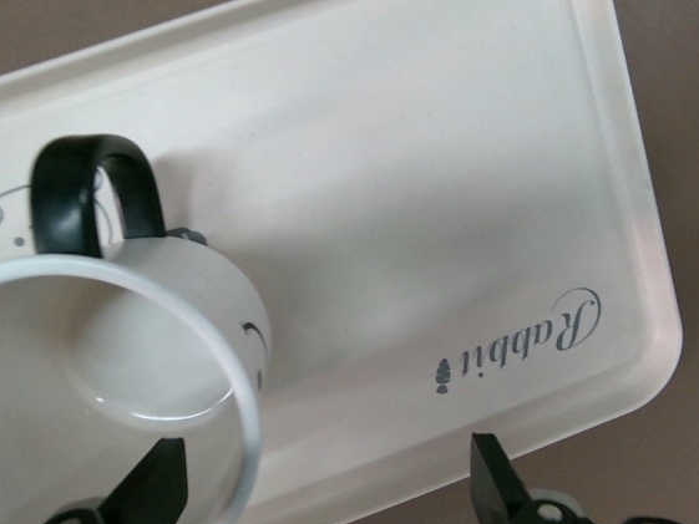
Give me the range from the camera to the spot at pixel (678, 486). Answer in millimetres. Approx. 245 millimetres
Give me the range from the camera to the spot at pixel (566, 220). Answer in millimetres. Approx. 215 millimetres
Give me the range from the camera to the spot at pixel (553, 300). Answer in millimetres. Approx. 221 millimetres
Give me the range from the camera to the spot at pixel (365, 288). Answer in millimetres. Approx. 212 millimetres
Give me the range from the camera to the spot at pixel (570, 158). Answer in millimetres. Approx. 210 millimetres
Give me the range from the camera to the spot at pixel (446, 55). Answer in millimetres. Approx. 199 millimetres
